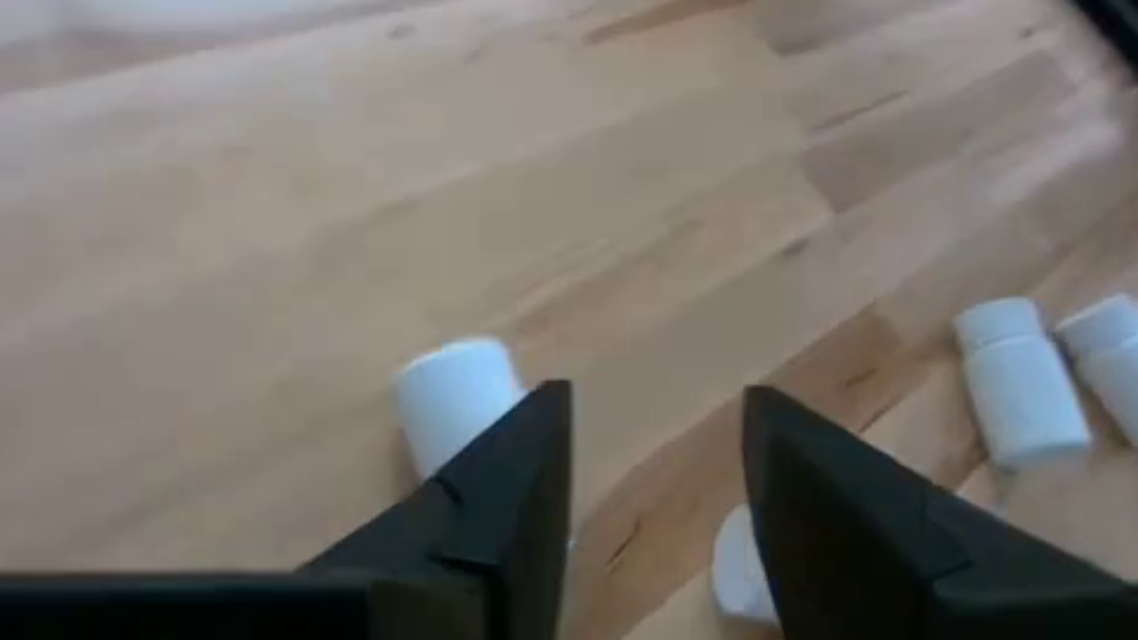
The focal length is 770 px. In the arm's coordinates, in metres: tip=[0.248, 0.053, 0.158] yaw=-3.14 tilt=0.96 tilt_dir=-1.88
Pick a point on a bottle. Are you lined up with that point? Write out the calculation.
Bottle: at (1025, 402)
Spot straight below the gripper: (425, 604)
Error right in the picture ≈ 0.243 m
Error up in the picture ≈ 0.091 m
Picture right, in the arm's axes = (cos(yaw), sin(yaw)) = (cos(-3.14), sin(-3.14)) = (-1.000, -0.002)
Picture up, in the arm's axes = (-sin(yaw), cos(yaw)) = (0.002, -1.000)
Move = error right × picture right + error up × picture up = 0.243 × (-1.000, -0.002) + 0.091 × (0.002, -1.000) = (-0.243, -0.091) m
Target = tip + move = (0.248, 0.053) + (-0.243, -0.091) = (0.005, -0.038) m
Distance to move = √((-0.243)² + (-0.091)²) = 0.259 m
Lined up (within 0.02 m)? 0.259 ≥ 0.02, so no
